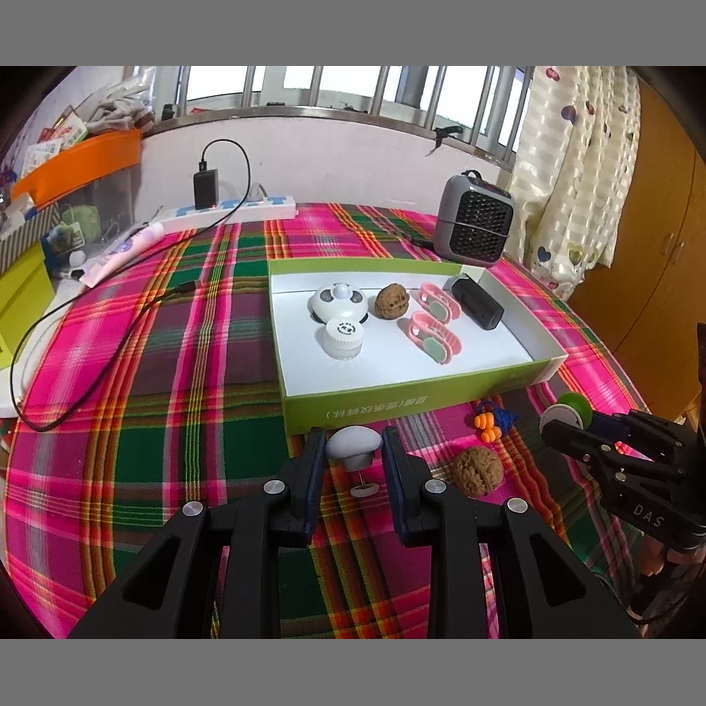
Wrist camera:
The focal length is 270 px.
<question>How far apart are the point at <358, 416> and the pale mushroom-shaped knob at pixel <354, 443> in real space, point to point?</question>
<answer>Straight line: 39 millimetres.</answer>
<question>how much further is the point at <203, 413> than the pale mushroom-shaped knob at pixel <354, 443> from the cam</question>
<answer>Depth difference is 37 millimetres.</answer>
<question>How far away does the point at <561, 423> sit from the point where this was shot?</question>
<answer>The camera is 130 millimetres from the point at <561, 423>.</answer>
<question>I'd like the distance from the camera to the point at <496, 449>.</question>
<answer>Close to 158 millimetres.</answer>
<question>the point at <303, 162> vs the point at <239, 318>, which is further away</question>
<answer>The point at <303, 162>, I'd say.</answer>
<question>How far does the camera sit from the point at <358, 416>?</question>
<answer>Somewhere near 148 millimetres.</answer>
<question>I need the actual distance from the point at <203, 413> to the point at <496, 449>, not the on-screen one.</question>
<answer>Best guess: 189 millimetres.</answer>
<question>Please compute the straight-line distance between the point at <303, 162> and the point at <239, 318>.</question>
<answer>Roughly 461 millimetres.</answer>
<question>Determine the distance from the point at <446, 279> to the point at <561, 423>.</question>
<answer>Roughly 198 millimetres.</answer>
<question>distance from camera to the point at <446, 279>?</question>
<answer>About 276 millimetres.</answer>
